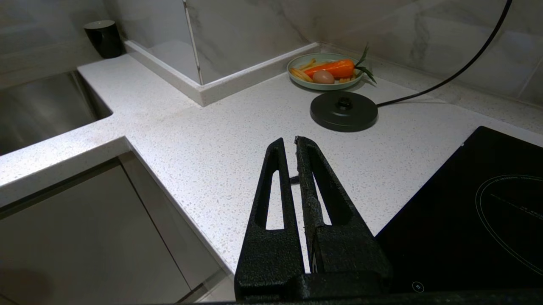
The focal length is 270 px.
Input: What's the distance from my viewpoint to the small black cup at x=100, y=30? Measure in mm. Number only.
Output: 783
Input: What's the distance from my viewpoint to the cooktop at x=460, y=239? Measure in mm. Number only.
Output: 336
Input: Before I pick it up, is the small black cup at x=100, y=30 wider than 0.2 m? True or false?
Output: false
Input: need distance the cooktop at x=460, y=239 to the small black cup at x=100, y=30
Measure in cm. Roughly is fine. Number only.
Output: 97
